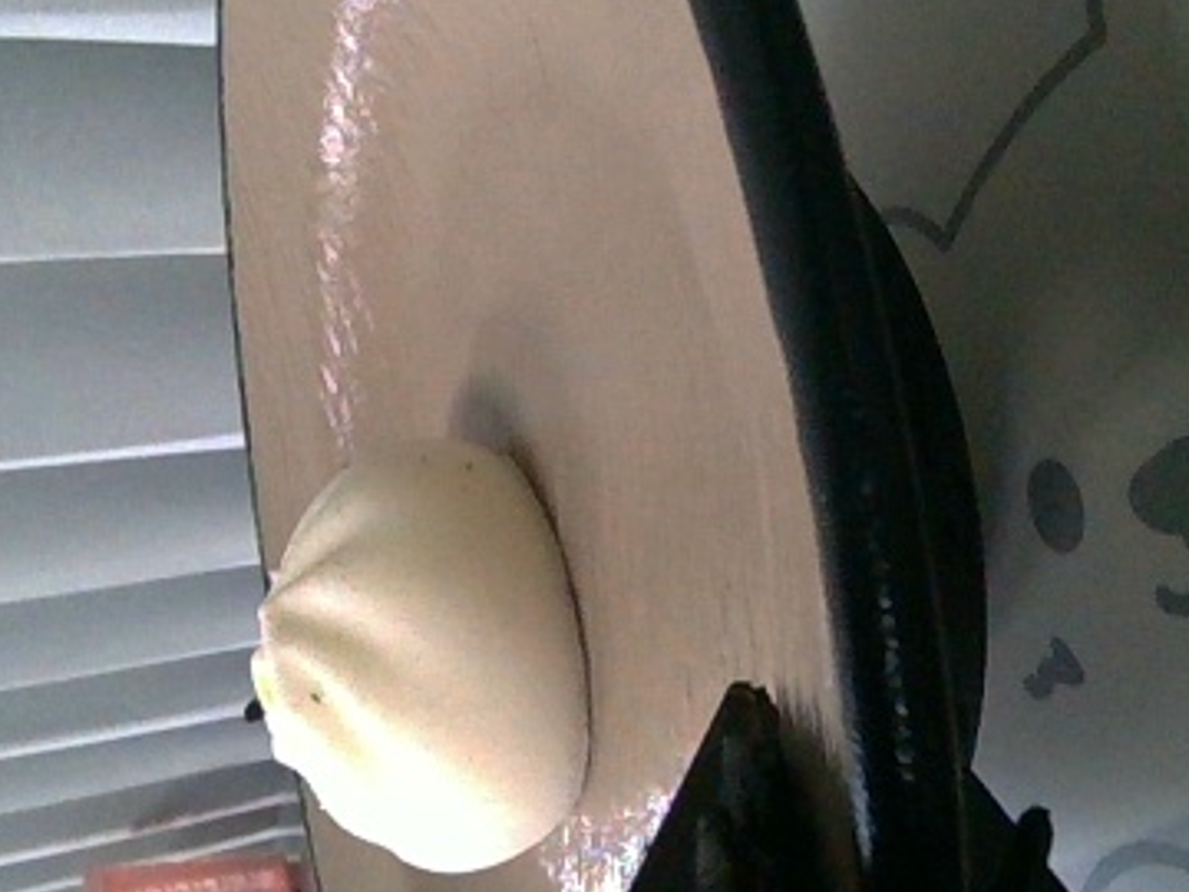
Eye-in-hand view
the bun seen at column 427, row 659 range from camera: 0.16 metres
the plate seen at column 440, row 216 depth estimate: 0.19 metres
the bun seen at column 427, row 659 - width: 0.04 metres
